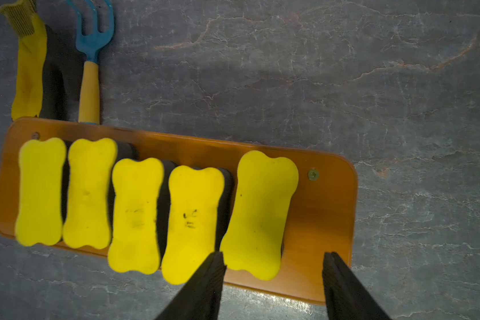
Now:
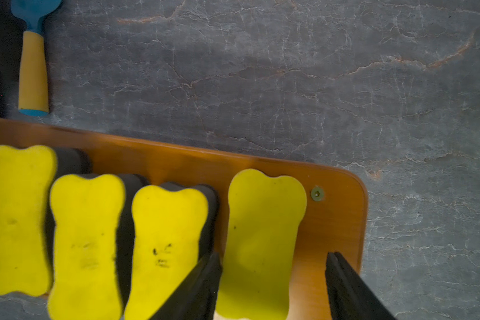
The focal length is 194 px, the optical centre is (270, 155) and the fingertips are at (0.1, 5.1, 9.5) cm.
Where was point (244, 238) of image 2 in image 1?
[247, 204]
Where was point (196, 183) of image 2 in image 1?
[215, 167]
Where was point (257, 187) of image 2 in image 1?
[259, 165]
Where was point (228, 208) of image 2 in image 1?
[237, 181]
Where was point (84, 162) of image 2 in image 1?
[134, 152]
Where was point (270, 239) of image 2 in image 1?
[270, 206]
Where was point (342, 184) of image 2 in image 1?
[335, 167]
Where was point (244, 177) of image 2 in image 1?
[249, 157]
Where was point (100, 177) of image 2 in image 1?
[146, 160]
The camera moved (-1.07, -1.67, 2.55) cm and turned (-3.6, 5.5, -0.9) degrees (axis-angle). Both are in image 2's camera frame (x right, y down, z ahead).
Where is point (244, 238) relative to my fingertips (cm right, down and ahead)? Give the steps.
In image 1: (247, 204)
Lens distortion: small
With the camera's turn undone = (247, 204) rotated by (3.6, -5.5, 0.9) degrees = (228, 191)
Parallax in y = 191 − 238 = -47 px
Pixels from centre = 191 − 155 = 36 px
Depth = (focal length × move down − pixels from centre × move ahead) ÷ parallax = (194 × (-1.67) − 36 × 2.55) ÷ (-47) = (-323.98 − 91.8) ÷ (-47) = -415.78 ÷ (-47) = 8.8 cm
Right of the camera ≈ -1.2 cm
Down from the camera ≈ 3.5 cm
From the fingertips = (right, down, depth) − fingertips = (-1.2, 3.5, 8.8) − (0.1, 5.1, 9.5) = (-1.3, -1.6, -0.7) cm
Between the fingers? maybe
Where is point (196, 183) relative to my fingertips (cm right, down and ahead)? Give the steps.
In image 1: (215, 167)
Lens distortion: small
With the camera's turn undone = (215, 167) rotated by (3.6, -5.5, 0.9) degrees = (194, 154)
Parallax in y = 154 − 183 = -29 px
Pixels from centre = 154 − 155 = -1 px
Depth = (focal length × move down − pixels from centre × move ahead) ÷ parallax = (194 × (-1.67) − (-1) × 2.55) ÷ (-29) = (-323.98 − (-2.55)) ÷ (-29) = -321.43 ÷ (-29) = 11.1 cm
Right of the camera = (x − centre x) × depth ÷ focal length = (196 − 270) × 11.1 ÷ 194 = -4.2 cm
Down from the camera = (y − centre y) × depth ÷ focal length = (183 − 155) × 11.1 ÷ 194 = 1.6 cm
From the fingertips = (right, down, depth) − fingertips = (-4.2, 1.6, 11.1) − (0.1, 5.1, 9.5) = (-4.3, -3.5, 1.6) cm
Between the fingers? no
